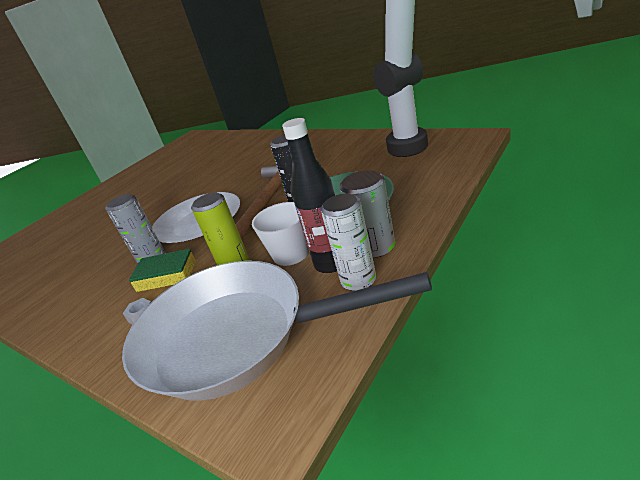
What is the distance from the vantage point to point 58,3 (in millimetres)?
2157

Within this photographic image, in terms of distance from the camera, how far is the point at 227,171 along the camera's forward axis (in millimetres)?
1120

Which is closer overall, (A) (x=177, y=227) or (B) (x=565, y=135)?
(A) (x=177, y=227)

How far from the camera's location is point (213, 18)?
3.11 metres

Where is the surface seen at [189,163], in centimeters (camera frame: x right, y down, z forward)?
(-36.7, -21.5, 123.7)

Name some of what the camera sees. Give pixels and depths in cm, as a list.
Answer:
- can (219,228): 67.6 cm

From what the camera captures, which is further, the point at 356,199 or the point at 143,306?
the point at 143,306

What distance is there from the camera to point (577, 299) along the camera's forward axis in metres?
1.40

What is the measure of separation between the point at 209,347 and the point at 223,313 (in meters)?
0.07

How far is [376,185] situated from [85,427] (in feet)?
4.52

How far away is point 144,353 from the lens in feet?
1.94

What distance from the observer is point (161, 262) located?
0.76 meters

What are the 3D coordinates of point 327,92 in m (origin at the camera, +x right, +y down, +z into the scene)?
(0.065, -1.288, 3.837)

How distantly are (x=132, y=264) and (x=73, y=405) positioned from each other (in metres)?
1.01

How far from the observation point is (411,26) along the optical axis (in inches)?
31.77

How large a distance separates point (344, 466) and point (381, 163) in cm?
77.7

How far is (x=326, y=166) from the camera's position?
1002 millimetres

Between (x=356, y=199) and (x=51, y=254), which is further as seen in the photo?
(x=51, y=254)
